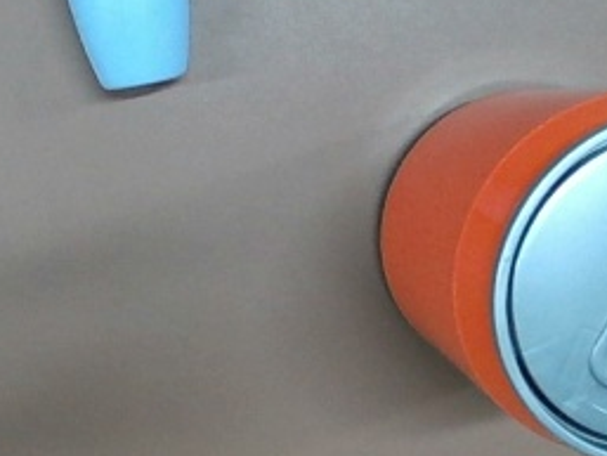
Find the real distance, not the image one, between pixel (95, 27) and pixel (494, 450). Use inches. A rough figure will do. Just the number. 15
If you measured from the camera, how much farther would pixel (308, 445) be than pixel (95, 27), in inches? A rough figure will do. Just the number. 4
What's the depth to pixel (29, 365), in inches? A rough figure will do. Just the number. 24
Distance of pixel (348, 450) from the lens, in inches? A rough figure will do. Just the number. 25
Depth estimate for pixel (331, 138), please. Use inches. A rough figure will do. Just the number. 24
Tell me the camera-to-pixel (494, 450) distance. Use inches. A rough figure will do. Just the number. 25
